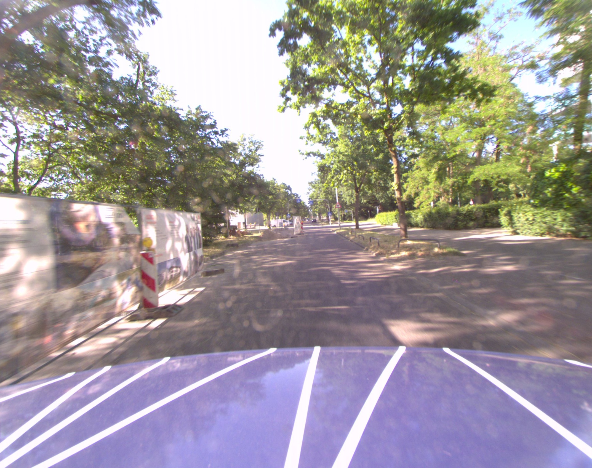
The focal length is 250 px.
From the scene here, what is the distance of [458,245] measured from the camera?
1031cm

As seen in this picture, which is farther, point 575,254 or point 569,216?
point 569,216

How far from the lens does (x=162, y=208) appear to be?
16882 millimetres

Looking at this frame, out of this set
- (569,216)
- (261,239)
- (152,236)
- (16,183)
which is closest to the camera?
(152,236)

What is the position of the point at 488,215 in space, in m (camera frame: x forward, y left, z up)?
(13.95, -11.55, 1.12)

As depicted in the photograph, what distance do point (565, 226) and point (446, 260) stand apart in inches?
186

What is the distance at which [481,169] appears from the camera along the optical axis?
17433mm

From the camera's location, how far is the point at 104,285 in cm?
396

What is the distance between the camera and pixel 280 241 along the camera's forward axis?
20.6 metres

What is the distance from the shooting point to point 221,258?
13.3 metres

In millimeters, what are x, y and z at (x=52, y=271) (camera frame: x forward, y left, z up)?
(3133, 2733, -406)

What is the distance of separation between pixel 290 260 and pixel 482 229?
488 inches

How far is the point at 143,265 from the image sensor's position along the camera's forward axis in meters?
4.77

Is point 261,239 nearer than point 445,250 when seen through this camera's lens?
No

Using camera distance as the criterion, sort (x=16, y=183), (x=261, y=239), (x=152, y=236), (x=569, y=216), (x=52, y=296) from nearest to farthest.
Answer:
(x=52, y=296), (x=152, y=236), (x=569, y=216), (x=16, y=183), (x=261, y=239)

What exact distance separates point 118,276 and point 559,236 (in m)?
12.6

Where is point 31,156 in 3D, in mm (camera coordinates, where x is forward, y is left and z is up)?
(17587, 16899, 5082)

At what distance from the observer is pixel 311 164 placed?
22014 millimetres

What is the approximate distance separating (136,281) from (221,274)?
12.2 feet

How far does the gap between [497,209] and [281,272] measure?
45.7 ft

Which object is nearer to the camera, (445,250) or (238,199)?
(445,250)

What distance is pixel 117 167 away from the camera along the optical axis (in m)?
12.7

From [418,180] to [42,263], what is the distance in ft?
113
